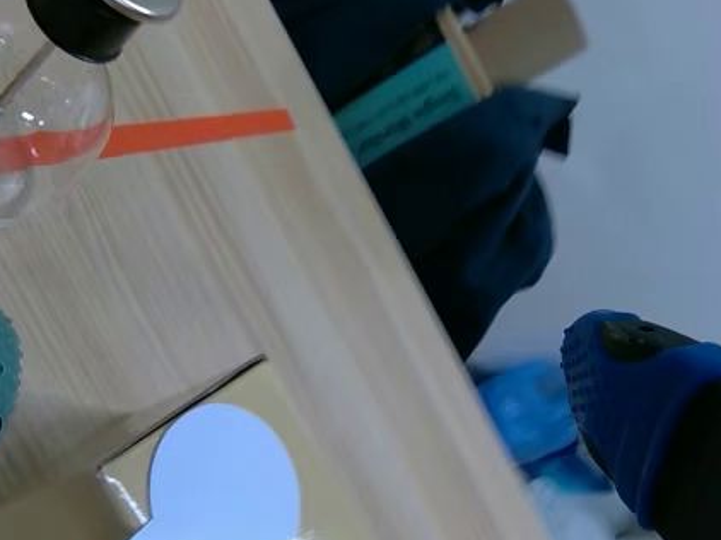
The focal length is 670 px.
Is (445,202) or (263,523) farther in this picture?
(445,202)

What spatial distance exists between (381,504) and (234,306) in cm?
17.5

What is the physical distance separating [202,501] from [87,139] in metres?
0.167

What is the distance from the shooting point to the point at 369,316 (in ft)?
1.791

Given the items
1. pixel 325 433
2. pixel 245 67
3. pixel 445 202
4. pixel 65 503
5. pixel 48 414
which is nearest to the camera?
pixel 65 503

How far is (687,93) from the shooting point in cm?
123.3

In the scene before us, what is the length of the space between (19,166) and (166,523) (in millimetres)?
165

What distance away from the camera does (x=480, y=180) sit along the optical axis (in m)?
0.654

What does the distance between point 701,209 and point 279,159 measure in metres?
1.245

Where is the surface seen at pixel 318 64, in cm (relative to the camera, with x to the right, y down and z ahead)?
(-4.1, -19.8, 65.9)

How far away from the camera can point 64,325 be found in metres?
0.336

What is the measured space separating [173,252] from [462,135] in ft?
1.097

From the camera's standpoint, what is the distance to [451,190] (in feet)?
2.168

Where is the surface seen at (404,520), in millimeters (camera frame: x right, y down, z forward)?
(32, 182, 476)

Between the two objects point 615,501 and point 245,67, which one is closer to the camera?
point 245,67

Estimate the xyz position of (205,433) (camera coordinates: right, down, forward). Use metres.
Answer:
(-0.059, 0.062, 0.249)

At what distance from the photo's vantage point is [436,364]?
1.948 feet

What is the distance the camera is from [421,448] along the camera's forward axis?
528 millimetres

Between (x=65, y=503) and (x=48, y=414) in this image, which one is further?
(x=48, y=414)

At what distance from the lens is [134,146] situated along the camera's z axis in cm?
42.4

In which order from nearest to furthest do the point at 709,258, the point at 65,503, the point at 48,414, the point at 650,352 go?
the point at 650,352 < the point at 65,503 < the point at 48,414 < the point at 709,258

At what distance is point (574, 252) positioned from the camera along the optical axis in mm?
1606

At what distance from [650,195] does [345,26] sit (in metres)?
1.023
